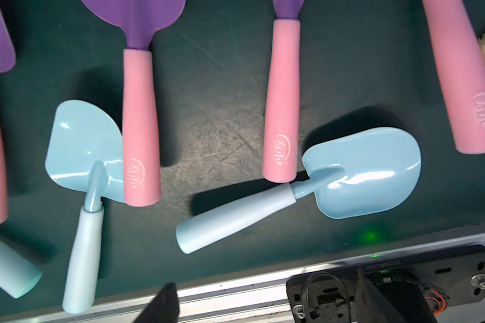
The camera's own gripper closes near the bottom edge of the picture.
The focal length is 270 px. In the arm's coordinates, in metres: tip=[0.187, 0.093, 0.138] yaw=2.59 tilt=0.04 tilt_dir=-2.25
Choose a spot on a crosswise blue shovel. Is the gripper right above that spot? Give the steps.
Crosswise blue shovel: at (363, 173)
Going straight down, the gripper lands at: (262, 159)
Offset right in the picture ≈ 0.081 m
Offset up in the picture ≈ -0.017 m
Picture right, in the arm's axes = (cos(yaw), sin(yaw)) = (cos(2.59), sin(2.59)) = (-0.852, 0.524)
Picture up, in the arm's axes = (-sin(yaw), cos(yaw)) = (-0.524, -0.852)
Move = offset right × picture right + offset up × picture up = 0.081 × (-0.852, 0.524) + (-0.017) × (-0.524, -0.852) = (-0.060, 0.057) m
Goal = tip + move = (0.187, 0.093) + (-0.060, 0.057) = (0.127, 0.150) m
Distance to move = √((-0.060)² + 0.057²) = 0.083 m
Lined up (within 0.02 m)? 0.083 ≥ 0.02, so no
